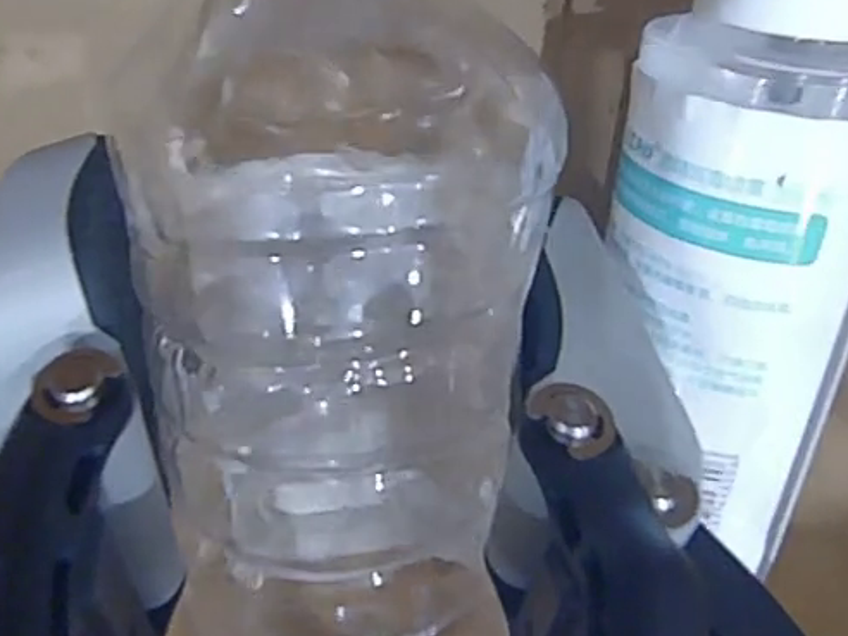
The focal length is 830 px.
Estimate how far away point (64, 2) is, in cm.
14.4
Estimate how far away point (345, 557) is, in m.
0.114
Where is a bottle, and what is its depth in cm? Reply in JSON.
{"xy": [342, 152], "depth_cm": 9.2}
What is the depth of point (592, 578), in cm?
7.5
